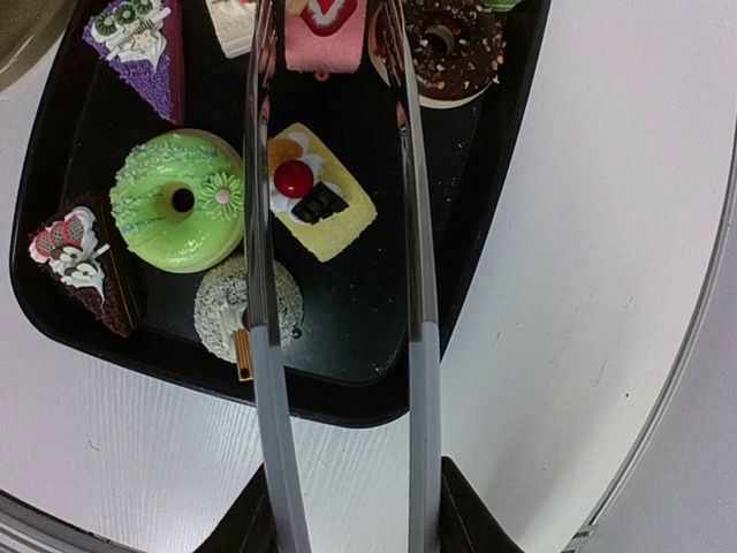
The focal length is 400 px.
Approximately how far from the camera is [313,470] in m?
0.232

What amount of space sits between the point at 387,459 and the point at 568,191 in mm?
204

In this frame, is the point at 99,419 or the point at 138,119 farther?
the point at 99,419

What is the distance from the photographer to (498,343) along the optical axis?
23.1cm

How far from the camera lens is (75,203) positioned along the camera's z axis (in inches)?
5.91

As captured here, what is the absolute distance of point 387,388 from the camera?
21.6cm

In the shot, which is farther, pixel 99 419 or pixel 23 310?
pixel 99 419

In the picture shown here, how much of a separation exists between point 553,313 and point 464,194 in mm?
101

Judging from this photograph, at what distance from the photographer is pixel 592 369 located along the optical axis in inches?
9.75

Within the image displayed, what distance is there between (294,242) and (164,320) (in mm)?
85

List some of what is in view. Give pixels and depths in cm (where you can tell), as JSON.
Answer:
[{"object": "black tray", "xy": [380, 346], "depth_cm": 21.9}, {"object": "yellow cake", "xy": [317, 202], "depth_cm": 14.4}, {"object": "green ring cake", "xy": [179, 217]}]

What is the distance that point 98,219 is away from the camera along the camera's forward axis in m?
0.155

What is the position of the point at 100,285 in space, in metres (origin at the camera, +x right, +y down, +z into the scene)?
(-0.121, 0.004, 0.158)

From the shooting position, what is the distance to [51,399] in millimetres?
197

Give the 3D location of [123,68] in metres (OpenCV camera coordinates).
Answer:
(-0.108, -0.095, 0.141)

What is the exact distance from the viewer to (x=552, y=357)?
9.43 inches

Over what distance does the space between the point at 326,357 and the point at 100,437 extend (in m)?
0.163

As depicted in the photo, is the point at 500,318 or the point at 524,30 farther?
the point at 500,318
